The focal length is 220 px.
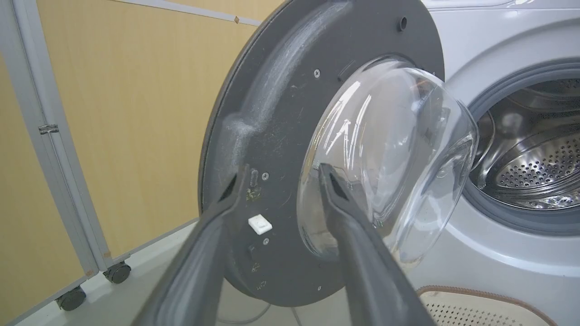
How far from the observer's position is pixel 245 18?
790mm

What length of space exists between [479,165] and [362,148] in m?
0.807

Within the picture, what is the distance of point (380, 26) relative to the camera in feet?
0.785

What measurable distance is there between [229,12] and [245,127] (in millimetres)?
734

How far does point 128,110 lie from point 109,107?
0.043 m

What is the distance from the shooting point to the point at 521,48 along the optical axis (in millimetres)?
377

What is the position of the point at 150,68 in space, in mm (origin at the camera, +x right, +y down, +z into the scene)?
(-381, -245, 596)

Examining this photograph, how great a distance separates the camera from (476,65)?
1.377 ft

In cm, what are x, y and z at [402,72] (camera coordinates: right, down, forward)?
(12.8, -9.7, 24.9)

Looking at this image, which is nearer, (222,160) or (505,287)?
(222,160)

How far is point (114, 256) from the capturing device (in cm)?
62.9

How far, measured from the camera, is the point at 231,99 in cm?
19.1

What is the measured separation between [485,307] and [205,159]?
0.706 meters

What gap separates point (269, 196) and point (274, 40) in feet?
0.473

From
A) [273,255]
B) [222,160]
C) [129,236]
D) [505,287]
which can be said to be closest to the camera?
[222,160]

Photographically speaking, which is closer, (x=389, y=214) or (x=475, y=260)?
(x=389, y=214)

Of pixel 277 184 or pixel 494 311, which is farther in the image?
pixel 494 311

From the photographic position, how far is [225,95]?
7.41 inches

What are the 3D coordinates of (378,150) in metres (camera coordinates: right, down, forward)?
(0.095, -0.008, 0.238)

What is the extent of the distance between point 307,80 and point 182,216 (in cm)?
76.5

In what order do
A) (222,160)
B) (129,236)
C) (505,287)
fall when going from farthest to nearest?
(129,236) > (505,287) > (222,160)

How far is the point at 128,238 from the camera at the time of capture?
0.653 m

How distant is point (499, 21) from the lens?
374 mm
